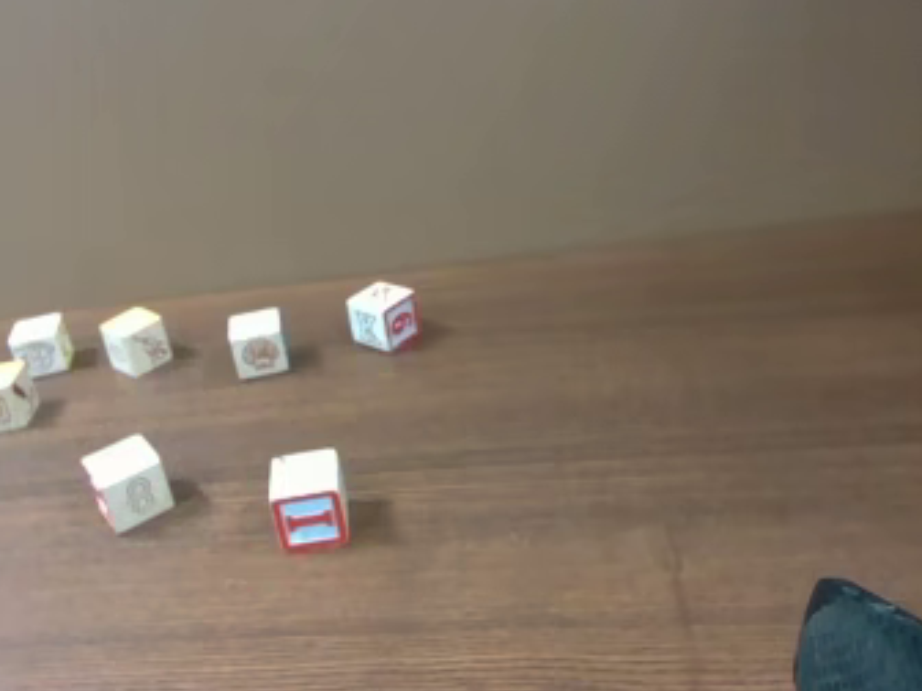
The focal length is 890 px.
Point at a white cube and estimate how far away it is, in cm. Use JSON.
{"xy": [124, 473], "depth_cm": 40.9}
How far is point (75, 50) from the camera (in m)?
0.588
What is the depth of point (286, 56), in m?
0.581
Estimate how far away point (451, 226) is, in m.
0.625
